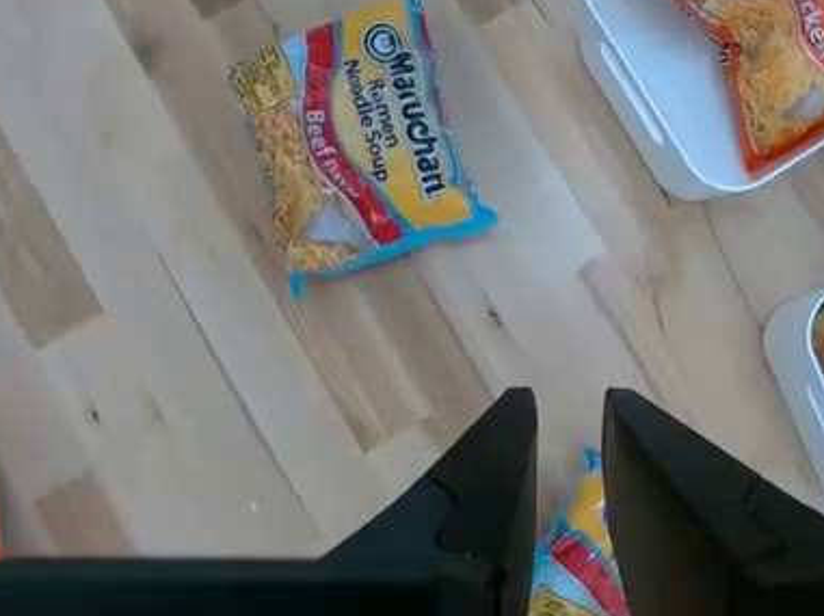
To separate the beef packet located at (364, 132) from the gripper, is it good advice to move the beef packet located at (364, 132) toward the camera image's left? yes
With x counting up from the image's left edge, would assigning the beef packet located at (364, 132)'s x to the orange chicken packets located at (801, 16) by mistake give an x that is too large or too small? too small
To centre the orange chicken packets located at (801, 16) in a zoomed-in view, which direction should the image itself be dragged, right or left? left
